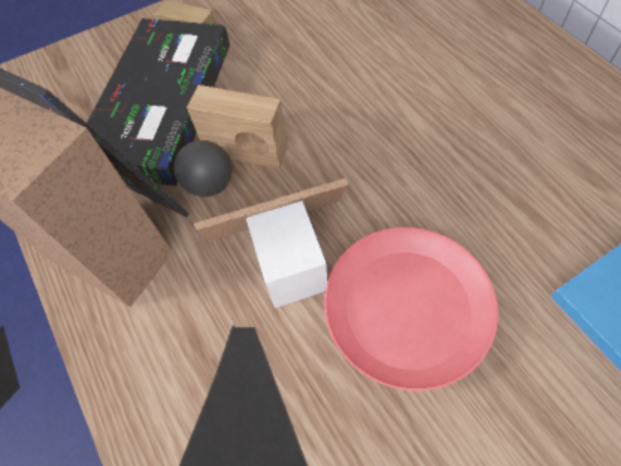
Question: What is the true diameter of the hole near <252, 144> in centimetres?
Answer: 3.5

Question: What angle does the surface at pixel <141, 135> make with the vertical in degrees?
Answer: 90

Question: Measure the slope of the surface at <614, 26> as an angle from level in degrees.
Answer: 90

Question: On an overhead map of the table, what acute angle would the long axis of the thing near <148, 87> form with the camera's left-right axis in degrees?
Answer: 80

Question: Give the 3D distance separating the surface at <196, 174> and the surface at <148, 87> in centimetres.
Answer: 14.8

